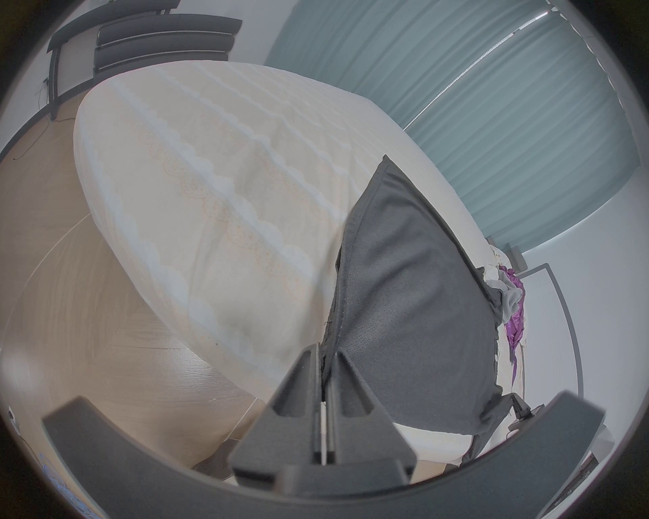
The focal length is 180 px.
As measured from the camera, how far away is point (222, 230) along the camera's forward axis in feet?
0.372

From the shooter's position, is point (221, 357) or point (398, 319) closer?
point (221, 357)

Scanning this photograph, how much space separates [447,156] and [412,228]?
5.022 feet

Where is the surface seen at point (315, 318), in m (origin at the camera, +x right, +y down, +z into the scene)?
(-0.007, 0.043, 0.126)

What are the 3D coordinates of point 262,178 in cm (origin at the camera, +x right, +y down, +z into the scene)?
(-5.7, -7.6, 14.8)

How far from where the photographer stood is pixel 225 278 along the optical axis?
0.344 ft

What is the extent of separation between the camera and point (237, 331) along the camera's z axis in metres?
0.101

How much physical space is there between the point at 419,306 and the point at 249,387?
0.188 m

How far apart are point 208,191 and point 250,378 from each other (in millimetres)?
144

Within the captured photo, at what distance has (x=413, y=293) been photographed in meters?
0.187

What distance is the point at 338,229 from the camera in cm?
17.3

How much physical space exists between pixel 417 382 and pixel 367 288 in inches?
4.30

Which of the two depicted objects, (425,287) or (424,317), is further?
(425,287)

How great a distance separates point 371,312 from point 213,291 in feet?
0.406

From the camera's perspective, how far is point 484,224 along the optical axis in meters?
1.324

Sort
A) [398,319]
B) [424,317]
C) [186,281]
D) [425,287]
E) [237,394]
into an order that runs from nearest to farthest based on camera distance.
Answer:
[186,281]
[398,319]
[424,317]
[425,287]
[237,394]

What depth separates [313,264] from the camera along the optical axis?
143 mm

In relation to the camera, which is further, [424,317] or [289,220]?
[424,317]

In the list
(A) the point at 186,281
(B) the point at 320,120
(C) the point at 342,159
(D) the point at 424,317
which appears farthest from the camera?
(B) the point at 320,120

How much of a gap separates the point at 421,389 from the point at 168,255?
240 mm

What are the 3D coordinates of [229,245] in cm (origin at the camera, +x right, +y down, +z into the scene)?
(-6.6, -1.1, 11.3)

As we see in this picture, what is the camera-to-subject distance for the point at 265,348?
10.5cm

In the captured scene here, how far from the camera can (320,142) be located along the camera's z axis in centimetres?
23.4
